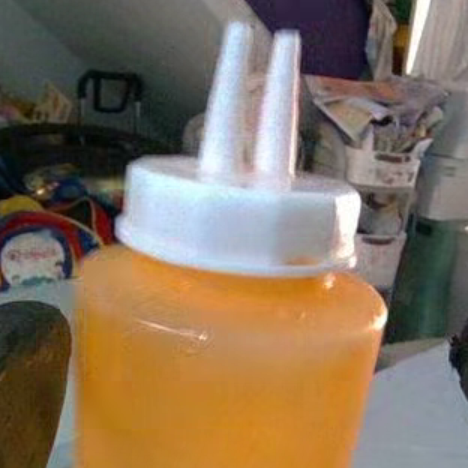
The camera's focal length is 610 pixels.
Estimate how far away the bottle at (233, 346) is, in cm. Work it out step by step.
Physical span ≈ 4.9 cm
Edge pixels: (77, 343), (379, 349)
Span in pixels = √((379 − 77)² + (349 − 343)²) = 302 px
Distance from the camera = focal length × physical span ÷ span in pixels = 610 × 4.9 ÷ 302 = 9.9 cm
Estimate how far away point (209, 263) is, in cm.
8.8
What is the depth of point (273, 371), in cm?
8.7
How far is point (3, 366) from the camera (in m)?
0.074
